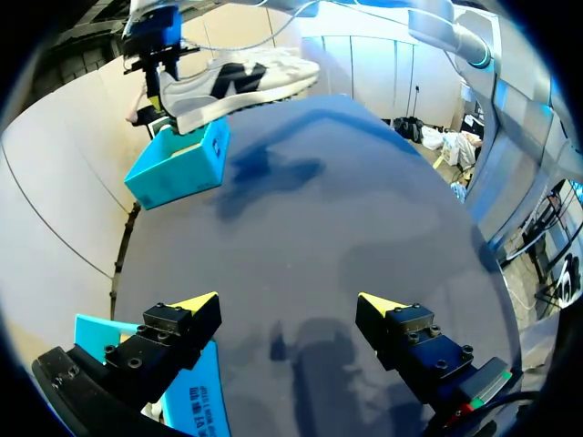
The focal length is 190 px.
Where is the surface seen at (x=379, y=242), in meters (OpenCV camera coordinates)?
(0.176, 0.038, 0.348)

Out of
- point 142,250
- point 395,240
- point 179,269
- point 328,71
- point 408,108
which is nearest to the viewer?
point 395,240

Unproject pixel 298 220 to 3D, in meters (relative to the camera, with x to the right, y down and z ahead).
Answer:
(0.018, -0.005, 0.408)

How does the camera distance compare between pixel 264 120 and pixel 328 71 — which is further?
pixel 328 71

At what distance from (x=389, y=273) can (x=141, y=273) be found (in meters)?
0.57

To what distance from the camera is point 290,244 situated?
14.78 inches

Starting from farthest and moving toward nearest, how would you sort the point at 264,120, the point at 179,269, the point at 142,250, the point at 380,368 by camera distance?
1. the point at 264,120
2. the point at 142,250
3. the point at 179,269
4. the point at 380,368

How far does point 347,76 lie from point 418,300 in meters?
2.29

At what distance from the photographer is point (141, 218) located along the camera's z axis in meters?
0.51

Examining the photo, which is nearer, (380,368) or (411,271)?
(380,368)

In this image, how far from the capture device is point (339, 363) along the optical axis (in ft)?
0.76

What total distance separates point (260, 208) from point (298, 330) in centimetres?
27.9

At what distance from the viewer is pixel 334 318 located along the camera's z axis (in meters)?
0.28

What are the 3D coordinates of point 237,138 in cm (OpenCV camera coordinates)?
(-21.0, -33.7, 70.0)

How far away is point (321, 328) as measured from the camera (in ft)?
0.89

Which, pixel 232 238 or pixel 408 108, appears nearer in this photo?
pixel 232 238

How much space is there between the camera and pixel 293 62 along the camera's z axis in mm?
244

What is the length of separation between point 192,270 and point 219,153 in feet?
1.24

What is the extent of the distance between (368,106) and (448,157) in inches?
45.08

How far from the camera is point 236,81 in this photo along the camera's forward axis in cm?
22.6

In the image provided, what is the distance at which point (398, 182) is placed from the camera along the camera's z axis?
17.20 inches

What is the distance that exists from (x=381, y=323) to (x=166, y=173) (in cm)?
56.2

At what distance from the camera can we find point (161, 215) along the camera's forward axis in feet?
1.62
